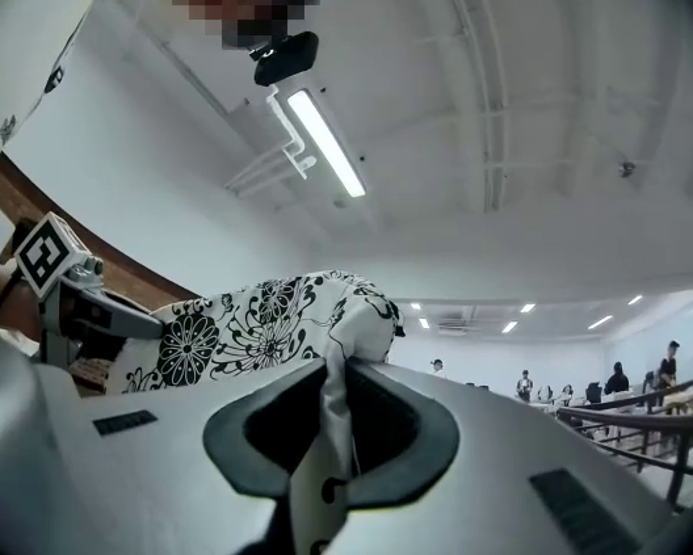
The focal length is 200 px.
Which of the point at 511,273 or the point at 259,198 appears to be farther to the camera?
the point at 259,198

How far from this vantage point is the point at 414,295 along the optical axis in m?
2.48

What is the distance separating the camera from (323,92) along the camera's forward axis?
60.09 inches

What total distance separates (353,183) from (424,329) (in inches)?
215.35

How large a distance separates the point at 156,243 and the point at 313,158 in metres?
1.86

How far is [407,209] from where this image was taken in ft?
9.14

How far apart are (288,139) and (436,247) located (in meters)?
2.23

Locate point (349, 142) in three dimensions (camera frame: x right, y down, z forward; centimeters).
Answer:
(5.2, -157.3, 200.4)

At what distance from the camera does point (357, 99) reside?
155.7cm

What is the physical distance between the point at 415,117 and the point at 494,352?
21.466 feet

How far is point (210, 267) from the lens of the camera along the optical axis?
2.09 metres

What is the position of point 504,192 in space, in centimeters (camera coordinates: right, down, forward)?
(204.1, -104.8, 202.1)

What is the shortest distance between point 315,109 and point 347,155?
0.51 meters

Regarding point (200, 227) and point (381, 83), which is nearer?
point (381, 83)

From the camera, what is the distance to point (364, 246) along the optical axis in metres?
3.16

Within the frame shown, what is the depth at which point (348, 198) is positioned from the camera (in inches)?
87.37

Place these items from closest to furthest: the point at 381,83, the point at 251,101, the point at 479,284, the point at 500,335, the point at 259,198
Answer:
the point at 251,101
the point at 381,83
the point at 479,284
the point at 259,198
the point at 500,335

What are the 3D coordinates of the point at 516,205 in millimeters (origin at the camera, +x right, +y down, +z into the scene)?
(2373, -950, 2165)

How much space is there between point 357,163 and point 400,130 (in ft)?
2.08

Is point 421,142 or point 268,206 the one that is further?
point 268,206

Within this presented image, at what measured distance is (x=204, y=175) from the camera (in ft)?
6.21

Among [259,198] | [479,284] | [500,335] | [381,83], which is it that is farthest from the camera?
[500,335]

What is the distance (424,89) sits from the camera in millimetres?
1357
